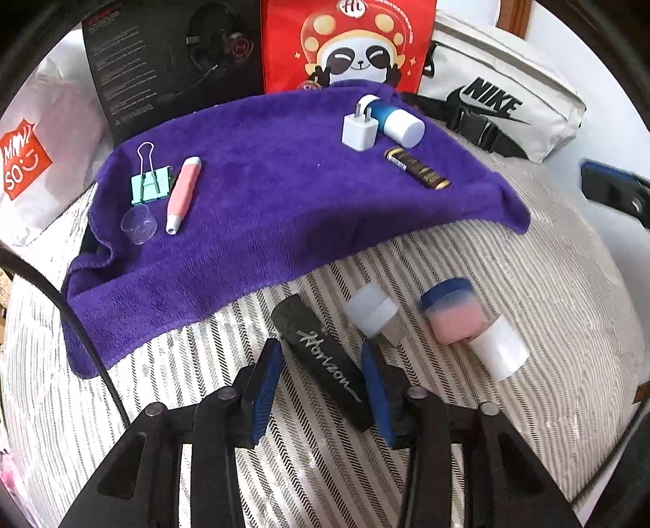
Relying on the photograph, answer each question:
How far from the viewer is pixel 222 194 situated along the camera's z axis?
0.18 meters

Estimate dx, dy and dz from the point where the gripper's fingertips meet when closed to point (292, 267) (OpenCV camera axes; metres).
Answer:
(-0.016, -0.043, 0.008)

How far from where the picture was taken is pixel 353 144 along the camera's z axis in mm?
211

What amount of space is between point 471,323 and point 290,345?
102 millimetres

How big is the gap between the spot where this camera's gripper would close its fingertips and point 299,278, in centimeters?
4.3

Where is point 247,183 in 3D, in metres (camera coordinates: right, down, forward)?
(-0.059, -0.079, 0.183)

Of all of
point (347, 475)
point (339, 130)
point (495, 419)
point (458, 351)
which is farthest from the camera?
point (339, 130)

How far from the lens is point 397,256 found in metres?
0.16

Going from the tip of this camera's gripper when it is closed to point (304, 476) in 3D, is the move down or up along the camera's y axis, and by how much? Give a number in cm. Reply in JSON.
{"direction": "down", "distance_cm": 6.2}

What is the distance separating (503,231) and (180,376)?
10.74 inches

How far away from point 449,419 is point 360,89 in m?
0.33

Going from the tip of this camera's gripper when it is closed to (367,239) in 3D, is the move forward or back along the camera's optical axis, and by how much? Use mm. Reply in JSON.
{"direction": "forward", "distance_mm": 21}

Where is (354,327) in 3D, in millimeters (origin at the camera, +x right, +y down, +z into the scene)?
(19, 26, 136)

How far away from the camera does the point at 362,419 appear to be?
0.342 ft

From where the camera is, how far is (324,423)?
0.11 m

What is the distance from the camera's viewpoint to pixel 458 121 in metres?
0.26

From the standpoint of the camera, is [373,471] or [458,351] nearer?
[373,471]

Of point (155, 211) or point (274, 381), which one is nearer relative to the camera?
point (274, 381)

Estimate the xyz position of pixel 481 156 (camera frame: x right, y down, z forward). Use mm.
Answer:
(214, -166, 248)

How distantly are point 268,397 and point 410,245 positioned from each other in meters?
0.13

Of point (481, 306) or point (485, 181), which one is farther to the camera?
point (485, 181)

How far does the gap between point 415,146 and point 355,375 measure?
237 mm

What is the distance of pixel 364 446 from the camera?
10.5 centimetres

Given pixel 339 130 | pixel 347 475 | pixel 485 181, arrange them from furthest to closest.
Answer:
1. pixel 339 130
2. pixel 485 181
3. pixel 347 475

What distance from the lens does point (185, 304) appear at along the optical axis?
0.12 m

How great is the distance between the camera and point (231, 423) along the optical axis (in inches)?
2.61

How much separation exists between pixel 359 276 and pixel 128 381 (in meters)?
0.16
